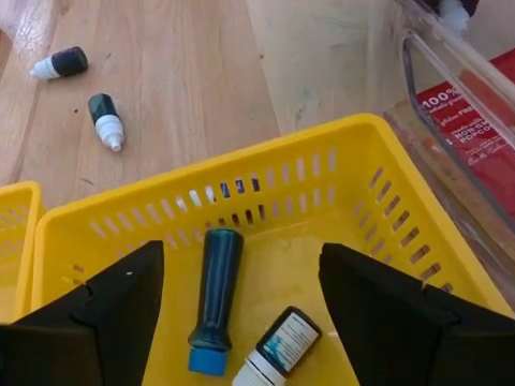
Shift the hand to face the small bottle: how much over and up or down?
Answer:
Shift 0.019m right and 0.051m down.
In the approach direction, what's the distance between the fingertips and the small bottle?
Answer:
Approx. 0.015m.
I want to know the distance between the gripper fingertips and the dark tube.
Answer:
The dark tube is 0.057m away.
